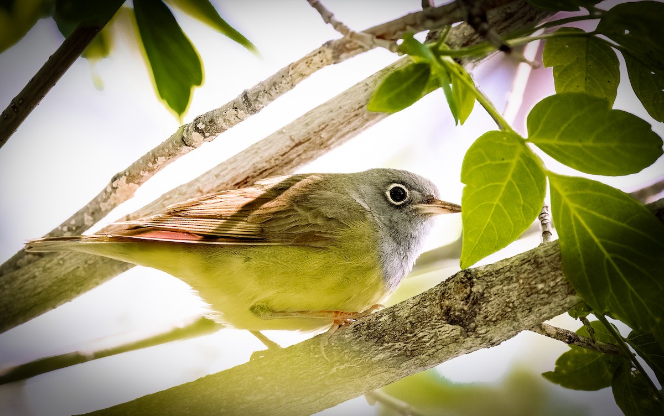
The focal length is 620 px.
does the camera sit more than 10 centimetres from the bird Yes
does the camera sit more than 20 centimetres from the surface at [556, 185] No
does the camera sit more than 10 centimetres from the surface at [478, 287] Yes
